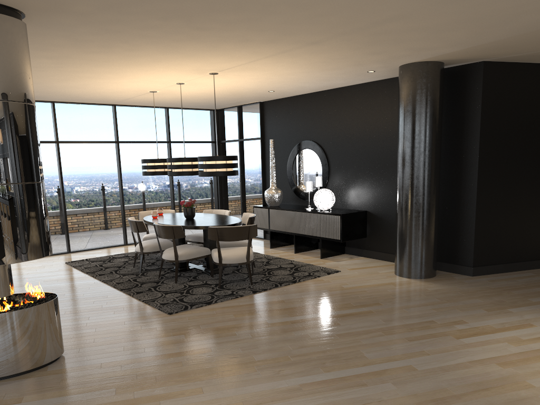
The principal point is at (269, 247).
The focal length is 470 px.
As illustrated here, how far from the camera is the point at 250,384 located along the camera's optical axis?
11.2 ft

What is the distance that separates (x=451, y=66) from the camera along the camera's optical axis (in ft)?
19.9

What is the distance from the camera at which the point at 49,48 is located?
14.9 feet

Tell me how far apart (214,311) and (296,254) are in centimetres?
314

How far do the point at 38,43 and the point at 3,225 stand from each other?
198cm

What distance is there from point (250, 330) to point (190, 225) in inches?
88.5

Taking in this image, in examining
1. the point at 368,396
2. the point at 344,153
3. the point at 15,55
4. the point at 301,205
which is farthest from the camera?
the point at 301,205

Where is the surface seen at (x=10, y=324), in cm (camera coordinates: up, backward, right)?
(-58, -354, -197)

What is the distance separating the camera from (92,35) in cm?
414

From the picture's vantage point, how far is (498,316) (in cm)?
466

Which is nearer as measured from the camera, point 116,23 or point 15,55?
point 15,55

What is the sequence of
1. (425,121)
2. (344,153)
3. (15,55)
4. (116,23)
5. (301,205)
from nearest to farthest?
(15,55)
(116,23)
(425,121)
(344,153)
(301,205)

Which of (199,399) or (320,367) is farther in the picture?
(320,367)

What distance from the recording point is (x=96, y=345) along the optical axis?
4.22 m

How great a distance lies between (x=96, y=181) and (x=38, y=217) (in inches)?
219

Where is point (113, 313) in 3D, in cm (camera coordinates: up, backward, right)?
(-73, -510, -171)

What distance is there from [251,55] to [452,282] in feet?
12.2

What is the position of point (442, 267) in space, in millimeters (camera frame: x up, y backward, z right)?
(-288, -6541, 2419)

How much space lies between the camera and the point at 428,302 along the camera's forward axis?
516 centimetres

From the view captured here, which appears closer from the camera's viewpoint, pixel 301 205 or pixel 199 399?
pixel 199 399

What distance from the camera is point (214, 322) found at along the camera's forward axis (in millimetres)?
4729

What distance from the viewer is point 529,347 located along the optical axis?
389 centimetres

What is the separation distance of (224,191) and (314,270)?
4446 millimetres
